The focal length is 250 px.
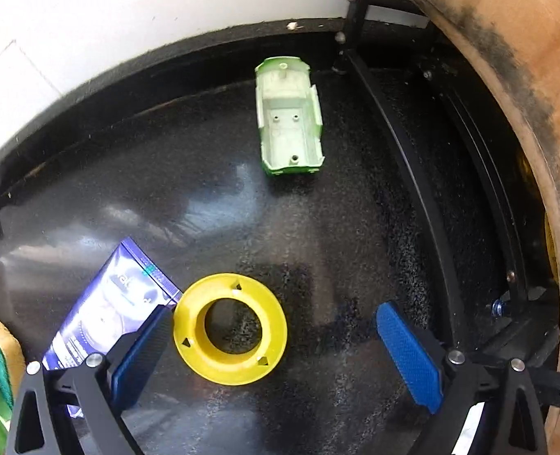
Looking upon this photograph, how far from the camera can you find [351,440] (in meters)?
0.110

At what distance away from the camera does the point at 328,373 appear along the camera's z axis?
0.121 meters

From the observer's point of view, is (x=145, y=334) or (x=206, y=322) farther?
(x=206, y=322)

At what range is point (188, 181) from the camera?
0.471 feet

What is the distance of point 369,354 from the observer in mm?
123

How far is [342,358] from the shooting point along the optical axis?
0.123 m

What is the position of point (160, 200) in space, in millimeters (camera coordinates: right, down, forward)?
(-73, -17, 142)

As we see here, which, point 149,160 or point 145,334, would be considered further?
point 149,160

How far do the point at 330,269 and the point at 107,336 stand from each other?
140mm

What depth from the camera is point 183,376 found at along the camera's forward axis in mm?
119

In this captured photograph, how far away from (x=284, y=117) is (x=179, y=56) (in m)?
0.081

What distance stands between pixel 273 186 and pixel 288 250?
0.037 meters

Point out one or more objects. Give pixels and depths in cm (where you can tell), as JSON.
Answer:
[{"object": "yellow plastic ring", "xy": [230, 328]}, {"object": "wooden board", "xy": [522, 111]}, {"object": "purple packet", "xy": [111, 316], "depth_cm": 11.8}, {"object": "black rack", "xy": [431, 197]}, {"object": "white tiled wall", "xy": [111, 29]}]

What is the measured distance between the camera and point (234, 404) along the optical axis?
116 millimetres

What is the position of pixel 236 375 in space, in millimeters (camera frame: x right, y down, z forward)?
(-21, 72, 106)

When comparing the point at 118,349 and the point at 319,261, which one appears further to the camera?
the point at 319,261

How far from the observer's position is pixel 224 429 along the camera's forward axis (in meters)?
0.112

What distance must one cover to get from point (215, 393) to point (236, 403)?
1.4 cm
